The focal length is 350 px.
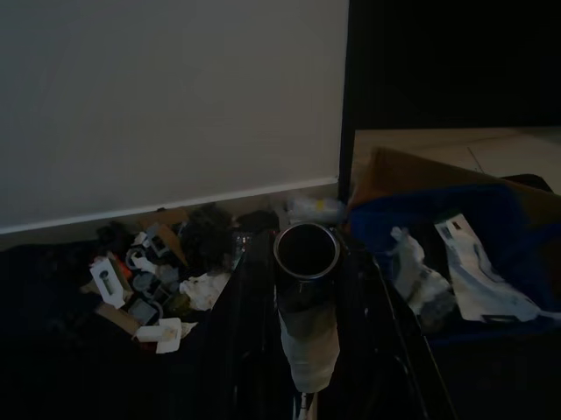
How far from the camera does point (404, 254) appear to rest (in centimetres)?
44.7

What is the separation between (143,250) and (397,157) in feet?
1.541

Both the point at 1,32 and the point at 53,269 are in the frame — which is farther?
the point at 53,269

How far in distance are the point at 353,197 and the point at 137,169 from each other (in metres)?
0.344

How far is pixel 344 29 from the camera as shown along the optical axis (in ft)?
1.413

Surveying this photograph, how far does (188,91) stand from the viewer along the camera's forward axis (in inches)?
18.16

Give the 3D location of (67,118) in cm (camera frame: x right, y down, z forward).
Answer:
(-28.6, -12.3, 46.4)

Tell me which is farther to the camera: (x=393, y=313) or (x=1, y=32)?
(x=1, y=32)

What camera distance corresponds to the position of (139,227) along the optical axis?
620 mm

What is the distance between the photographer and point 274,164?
0.588m

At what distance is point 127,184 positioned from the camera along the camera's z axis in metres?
0.568

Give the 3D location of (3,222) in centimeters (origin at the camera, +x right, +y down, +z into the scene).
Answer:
(-47.6, 2.2, 59.2)

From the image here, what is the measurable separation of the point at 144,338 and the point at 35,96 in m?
0.367

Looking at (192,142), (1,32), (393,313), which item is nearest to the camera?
(393,313)

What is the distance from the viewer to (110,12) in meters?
0.376

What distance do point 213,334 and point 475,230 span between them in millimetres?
528

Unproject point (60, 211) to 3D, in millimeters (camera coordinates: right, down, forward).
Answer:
(-377, 2, 592)

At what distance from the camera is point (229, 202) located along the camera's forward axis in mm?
630

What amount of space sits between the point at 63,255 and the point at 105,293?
0.121 meters

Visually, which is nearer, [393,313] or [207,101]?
[393,313]

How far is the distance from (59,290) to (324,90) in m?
0.540

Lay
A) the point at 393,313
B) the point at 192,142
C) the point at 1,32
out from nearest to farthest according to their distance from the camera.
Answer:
the point at 393,313, the point at 1,32, the point at 192,142

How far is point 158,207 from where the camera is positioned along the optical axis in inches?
24.29
